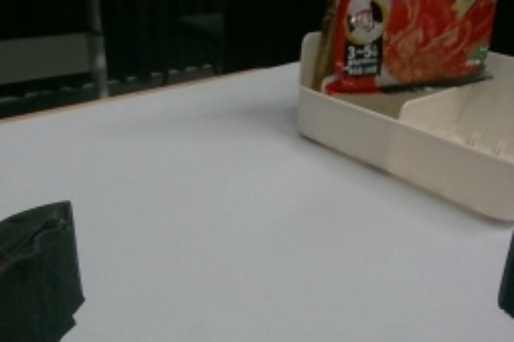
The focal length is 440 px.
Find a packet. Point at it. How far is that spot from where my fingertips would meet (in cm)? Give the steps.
Where the fingertips would meet: pixel (286, 236), depth ≈ 11.4 cm
Packet: pixel (417, 9), depth ≈ 35.9 cm
Forward = object depth − fingertip depth = 35.9 − 11.4 = 24.5 cm
Right of the fingertips ≈ 12.9 cm
Down from the fingertips ≈ -17.0 cm
Total distance = √(forward² + right² + down²) = √(24.5² + 12.9² + (-17.0)²) = 32.5 cm
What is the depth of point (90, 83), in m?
2.186
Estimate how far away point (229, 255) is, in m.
0.271
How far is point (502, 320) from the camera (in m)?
0.243
